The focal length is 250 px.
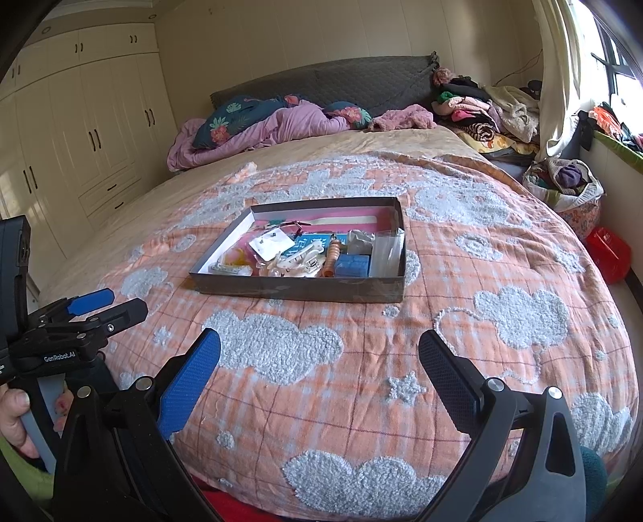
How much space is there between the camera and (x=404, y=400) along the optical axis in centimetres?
18.5

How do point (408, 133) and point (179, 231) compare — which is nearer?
point (179, 231)

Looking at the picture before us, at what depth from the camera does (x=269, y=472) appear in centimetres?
16.3

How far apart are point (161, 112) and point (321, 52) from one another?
1.92m

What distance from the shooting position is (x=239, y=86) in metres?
1.85

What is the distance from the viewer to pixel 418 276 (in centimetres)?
29.8

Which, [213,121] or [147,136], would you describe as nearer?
[213,121]

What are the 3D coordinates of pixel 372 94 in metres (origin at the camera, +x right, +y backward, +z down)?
(0.435, -1.635, -1.383)

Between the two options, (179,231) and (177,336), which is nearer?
(177,336)

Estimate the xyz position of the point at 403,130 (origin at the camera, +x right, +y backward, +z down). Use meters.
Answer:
(0.480, -1.210, -0.762)

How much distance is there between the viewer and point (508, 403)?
5.0 centimetres

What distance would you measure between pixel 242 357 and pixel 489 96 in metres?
2.05

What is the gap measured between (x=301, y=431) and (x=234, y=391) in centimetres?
8.3

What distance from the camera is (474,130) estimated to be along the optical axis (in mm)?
1163

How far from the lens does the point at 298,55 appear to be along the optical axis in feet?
5.50

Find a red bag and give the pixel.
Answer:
(607, 257)

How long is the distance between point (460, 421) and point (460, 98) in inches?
71.03

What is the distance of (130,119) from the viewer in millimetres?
1657
